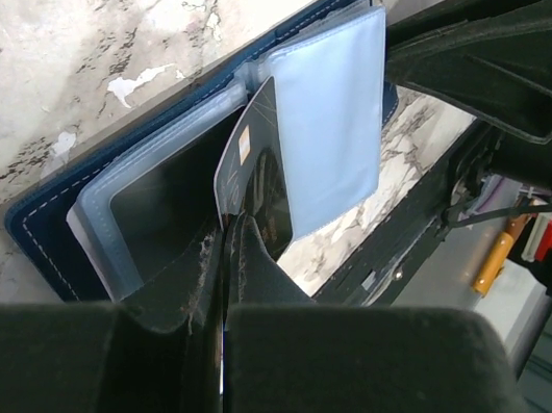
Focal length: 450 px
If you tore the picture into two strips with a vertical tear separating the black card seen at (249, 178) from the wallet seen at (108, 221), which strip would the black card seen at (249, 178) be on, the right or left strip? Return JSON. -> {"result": "right"}
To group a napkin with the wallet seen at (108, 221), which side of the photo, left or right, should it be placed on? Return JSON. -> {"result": "left"}
